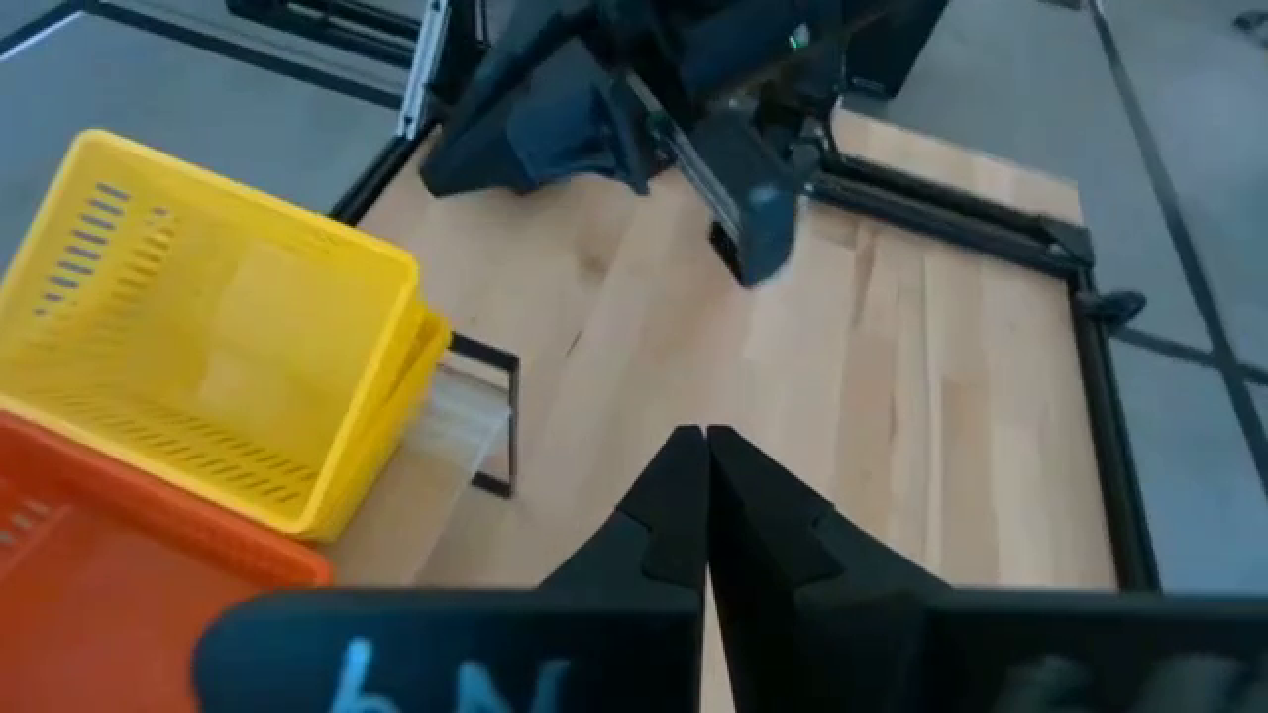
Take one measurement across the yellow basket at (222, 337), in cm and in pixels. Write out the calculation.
Real span ≈ 11.5 cm
Edges: (155, 471), (276, 198)
Span in the image = sqrt((276 - 155)^2 + (471 - 198)^2) = 299 px
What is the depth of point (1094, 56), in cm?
308.7
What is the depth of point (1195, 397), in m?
1.846
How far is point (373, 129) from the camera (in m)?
1.841
